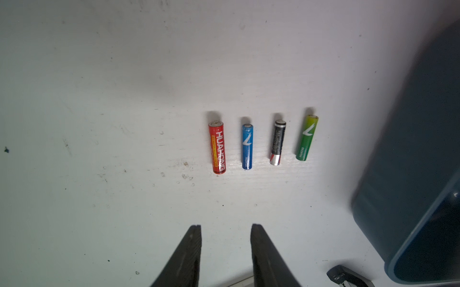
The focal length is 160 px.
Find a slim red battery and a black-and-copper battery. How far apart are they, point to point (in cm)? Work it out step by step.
Slim red battery: at (216, 126), depth ~ 13.9 cm
Black-and-copper battery: at (280, 124), depth ~ 14.4 cm
Offset in the image plane ~ 5.7 cm
Depth offset = 14.4 - 13.9 = 0.5 cm
Total distance = sqrt(offset in the image plane**2 + depth offset**2) = sqrt(5.7**2 + 0.5**2) = 5.7 cm
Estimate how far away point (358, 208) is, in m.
0.185
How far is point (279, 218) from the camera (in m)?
0.208
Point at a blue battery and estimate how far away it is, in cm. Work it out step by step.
Pixel: (248, 129)
Edge pixels: (247, 124), (247, 169)
Size in the image = 169 - 124 = 45 px
Actual size ~ 4.4 cm
Distance = focal length * actual size / size in the image = 160 * 4.4 / 45 = 15.6 cm
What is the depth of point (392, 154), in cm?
15.0
